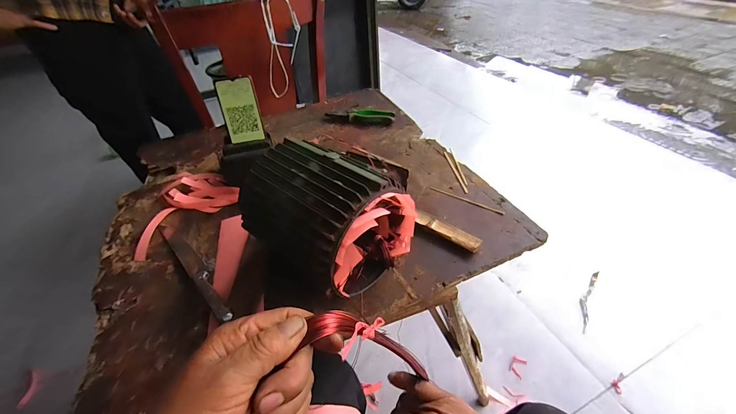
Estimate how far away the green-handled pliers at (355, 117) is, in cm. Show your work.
Opposite edges: (325, 117), (395, 117)
True size across the view ≈ 19.1 cm
Size in pixels = 395 - 325 = 70 px
Focal length ≈ 320 px
Depth = focal length * true size / size in pixels = 320 * 19.1 / 70 = 87.3 cm
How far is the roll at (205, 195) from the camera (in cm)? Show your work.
Opposite edges: (163, 188), (238, 200)
True size across the view ≈ 16.3 cm
Size in pixels = sqrt((238 - 163)^2 + (200 - 188)^2) = 76 px
Depth = focal length * true size / size in pixels = 320 * 16.3 / 76 = 68.6 cm
